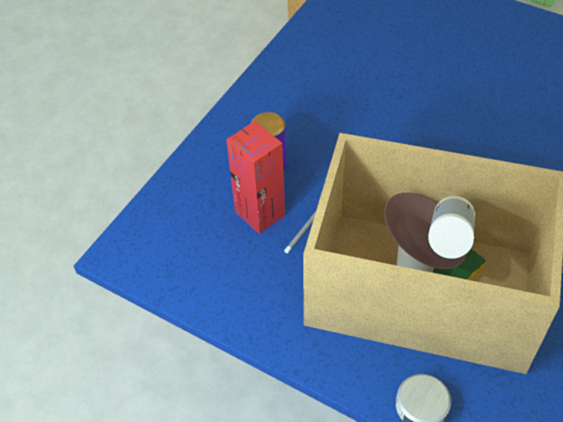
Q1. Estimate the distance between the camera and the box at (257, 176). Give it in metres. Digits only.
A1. 1.37

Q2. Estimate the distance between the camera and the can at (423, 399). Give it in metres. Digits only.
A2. 1.25

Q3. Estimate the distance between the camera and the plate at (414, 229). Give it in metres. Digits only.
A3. 1.35

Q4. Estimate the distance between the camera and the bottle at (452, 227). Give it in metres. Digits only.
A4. 1.22

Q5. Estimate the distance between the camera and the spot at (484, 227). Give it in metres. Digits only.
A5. 1.43

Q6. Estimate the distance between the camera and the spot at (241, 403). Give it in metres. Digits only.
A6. 1.94

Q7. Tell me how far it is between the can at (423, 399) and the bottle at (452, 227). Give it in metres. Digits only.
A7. 0.28

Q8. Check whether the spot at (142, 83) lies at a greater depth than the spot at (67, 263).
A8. Yep.

